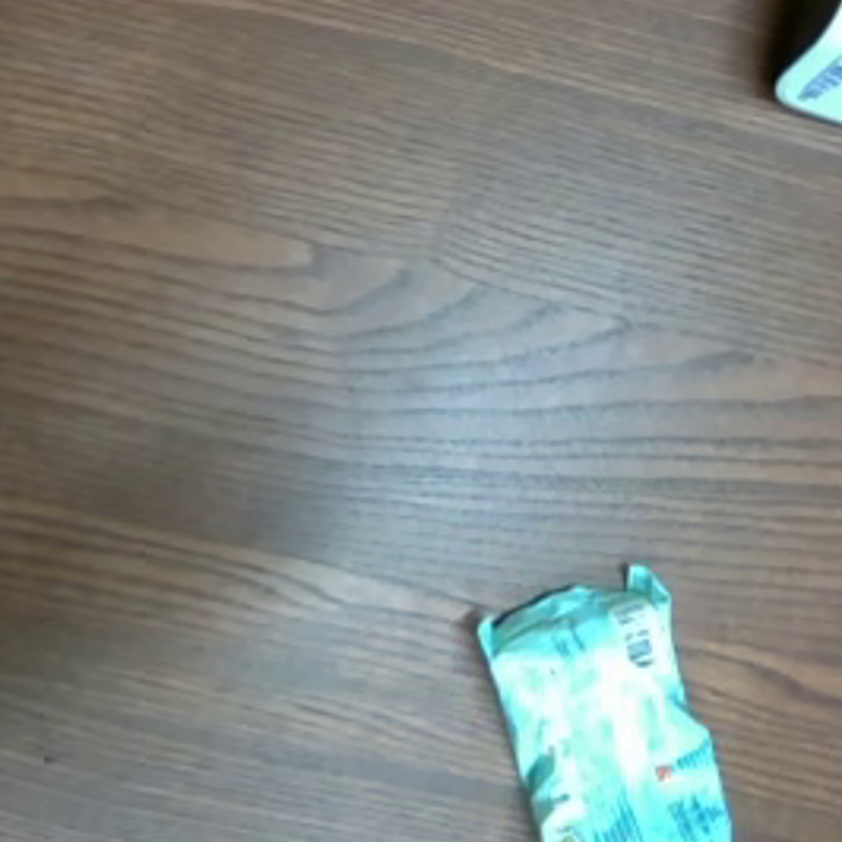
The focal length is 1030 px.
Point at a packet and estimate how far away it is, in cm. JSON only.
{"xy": [612, 745], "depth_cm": 38.6}
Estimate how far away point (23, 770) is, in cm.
39.1
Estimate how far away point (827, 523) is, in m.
0.427
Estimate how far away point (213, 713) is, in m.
0.398
